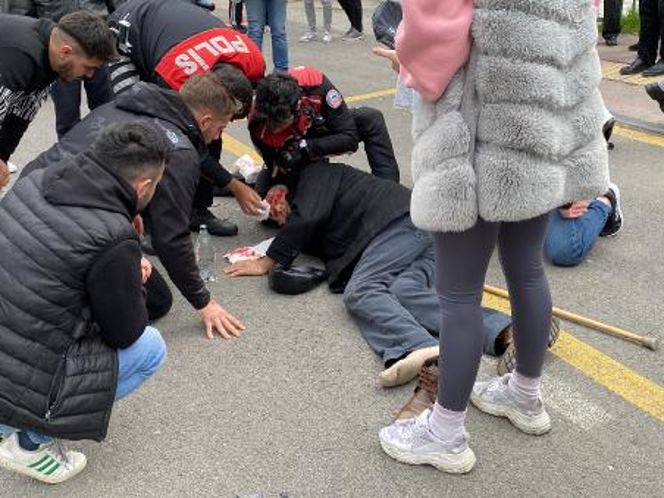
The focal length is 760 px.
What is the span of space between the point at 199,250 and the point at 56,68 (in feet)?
3.57

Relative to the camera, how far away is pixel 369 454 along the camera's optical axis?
7.92 feet

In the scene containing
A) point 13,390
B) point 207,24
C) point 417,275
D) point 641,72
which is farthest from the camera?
point 641,72

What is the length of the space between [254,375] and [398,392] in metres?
0.55

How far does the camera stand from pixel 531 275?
2.17 metres

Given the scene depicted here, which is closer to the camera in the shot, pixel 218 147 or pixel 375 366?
pixel 375 366

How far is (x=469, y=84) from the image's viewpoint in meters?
1.80

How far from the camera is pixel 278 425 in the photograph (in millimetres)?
2573

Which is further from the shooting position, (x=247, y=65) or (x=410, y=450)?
(x=247, y=65)

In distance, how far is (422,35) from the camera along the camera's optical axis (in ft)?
5.65

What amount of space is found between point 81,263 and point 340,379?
3.68 feet

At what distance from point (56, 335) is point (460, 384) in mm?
1120

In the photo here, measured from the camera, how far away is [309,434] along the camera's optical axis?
252 centimetres

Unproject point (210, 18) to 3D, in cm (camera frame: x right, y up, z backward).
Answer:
(-62, 118, -393)

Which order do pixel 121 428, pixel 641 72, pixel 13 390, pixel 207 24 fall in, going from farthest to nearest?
pixel 641 72 → pixel 207 24 → pixel 121 428 → pixel 13 390

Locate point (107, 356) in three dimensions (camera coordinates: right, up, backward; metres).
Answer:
(-0.64, -0.31, -2.23)

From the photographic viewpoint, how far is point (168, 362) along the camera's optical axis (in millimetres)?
2962

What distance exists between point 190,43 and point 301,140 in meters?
0.70

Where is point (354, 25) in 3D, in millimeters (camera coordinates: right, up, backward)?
(285, 2790, -9551)

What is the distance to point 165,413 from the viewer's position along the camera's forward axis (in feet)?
8.71

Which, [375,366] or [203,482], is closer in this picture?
[203,482]

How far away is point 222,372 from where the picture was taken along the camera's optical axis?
288 cm

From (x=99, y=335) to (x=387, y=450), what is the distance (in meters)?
0.94
